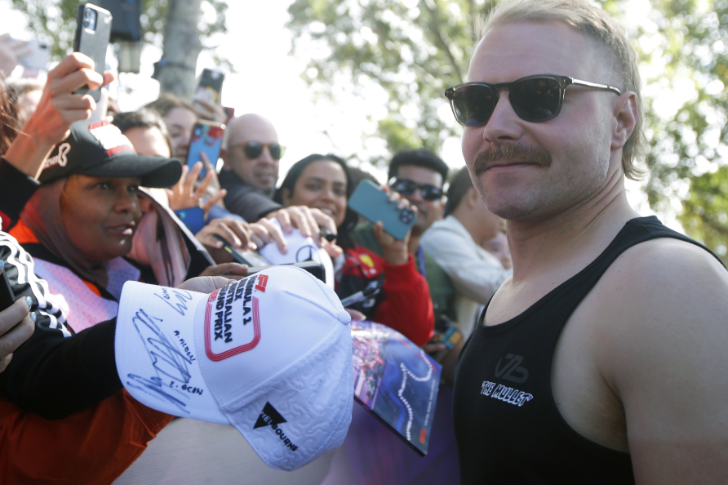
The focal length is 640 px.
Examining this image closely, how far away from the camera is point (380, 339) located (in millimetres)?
2256

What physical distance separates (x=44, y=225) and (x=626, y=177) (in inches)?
75.3

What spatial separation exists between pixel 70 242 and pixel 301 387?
4.36 feet

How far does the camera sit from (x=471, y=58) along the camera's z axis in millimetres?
1994

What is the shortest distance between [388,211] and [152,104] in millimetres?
1754

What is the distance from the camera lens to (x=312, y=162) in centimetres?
388

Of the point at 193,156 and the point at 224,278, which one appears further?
the point at 193,156

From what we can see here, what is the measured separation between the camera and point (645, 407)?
1292mm

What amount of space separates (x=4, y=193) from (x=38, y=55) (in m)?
1.86

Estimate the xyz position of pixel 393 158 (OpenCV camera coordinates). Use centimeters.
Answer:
(20, -58, 440)

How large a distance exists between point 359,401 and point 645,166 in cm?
114

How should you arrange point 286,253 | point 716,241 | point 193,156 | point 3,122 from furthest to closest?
point 716,241, point 193,156, point 286,253, point 3,122

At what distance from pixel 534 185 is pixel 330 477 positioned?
45.0 inches

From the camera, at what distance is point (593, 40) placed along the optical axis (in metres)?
1.75

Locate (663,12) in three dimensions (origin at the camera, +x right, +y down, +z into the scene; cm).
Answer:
(713, -548, 1524)

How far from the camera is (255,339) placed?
3.89 feet

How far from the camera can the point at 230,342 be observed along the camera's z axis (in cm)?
119

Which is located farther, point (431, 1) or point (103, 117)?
point (431, 1)

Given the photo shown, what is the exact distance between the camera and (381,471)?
89.9 inches

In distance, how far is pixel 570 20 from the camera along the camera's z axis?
1.73 meters

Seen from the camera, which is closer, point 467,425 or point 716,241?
point 467,425

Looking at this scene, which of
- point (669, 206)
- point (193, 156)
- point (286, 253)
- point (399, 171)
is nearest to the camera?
point (286, 253)

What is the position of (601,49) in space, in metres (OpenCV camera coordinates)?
(0.65, -0.53, 1.75)
